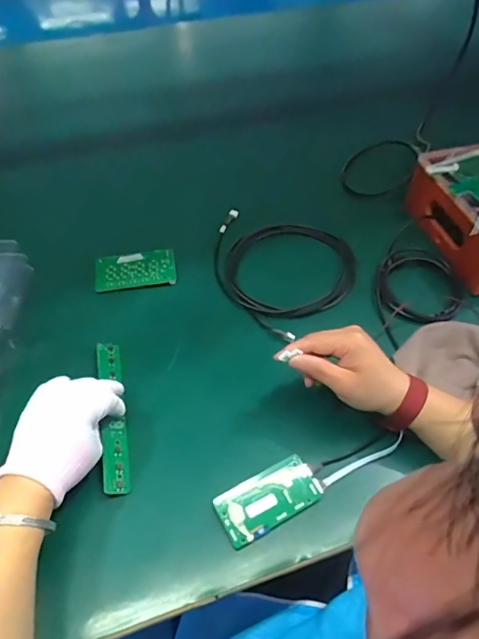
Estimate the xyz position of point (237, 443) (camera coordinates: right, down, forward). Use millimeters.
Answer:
(-2, 134, 503)

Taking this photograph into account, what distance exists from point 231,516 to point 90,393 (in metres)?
0.185

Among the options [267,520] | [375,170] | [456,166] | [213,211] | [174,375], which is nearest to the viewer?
[267,520]

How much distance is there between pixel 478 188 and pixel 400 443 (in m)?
0.355

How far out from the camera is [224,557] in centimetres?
45.7

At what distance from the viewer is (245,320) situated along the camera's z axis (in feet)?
1.934

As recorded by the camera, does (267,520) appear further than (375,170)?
No

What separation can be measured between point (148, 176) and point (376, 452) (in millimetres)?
819

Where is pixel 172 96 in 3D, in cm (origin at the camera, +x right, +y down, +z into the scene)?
(-13.9, -46.0, 96.5)

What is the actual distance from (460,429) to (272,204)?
2.381 feet

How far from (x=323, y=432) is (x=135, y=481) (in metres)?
0.201

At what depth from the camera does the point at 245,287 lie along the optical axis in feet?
2.007

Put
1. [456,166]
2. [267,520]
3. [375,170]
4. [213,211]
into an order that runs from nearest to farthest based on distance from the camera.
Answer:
[267,520], [456,166], [375,170], [213,211]

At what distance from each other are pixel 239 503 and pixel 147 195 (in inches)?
32.28

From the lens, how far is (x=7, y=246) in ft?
1.910

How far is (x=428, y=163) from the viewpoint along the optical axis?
2.137 feet

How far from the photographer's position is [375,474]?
47.0cm

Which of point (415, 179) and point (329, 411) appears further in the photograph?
point (415, 179)

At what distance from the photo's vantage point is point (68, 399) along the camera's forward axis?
1.531 ft

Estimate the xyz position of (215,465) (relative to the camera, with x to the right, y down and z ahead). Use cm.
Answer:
(-2.5, 15.3, 48.9)

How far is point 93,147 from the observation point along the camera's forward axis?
1.000 m

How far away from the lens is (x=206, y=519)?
46.5 cm

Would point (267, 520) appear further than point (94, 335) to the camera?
No
